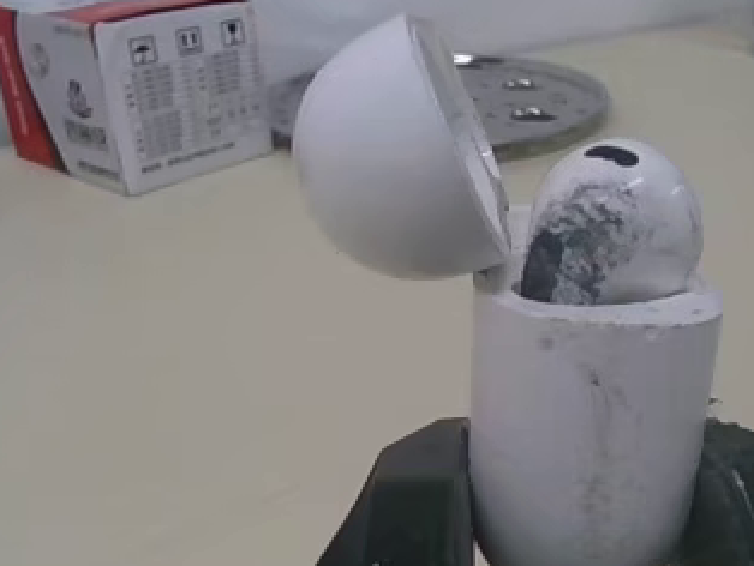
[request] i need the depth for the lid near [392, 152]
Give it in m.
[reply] 0.072m
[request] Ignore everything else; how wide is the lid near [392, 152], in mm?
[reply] 15mm
